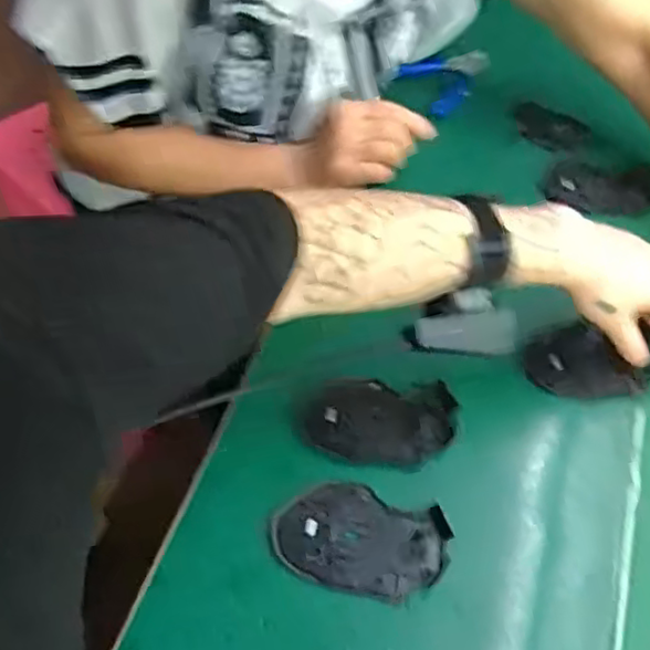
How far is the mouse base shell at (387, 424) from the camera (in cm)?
52.2
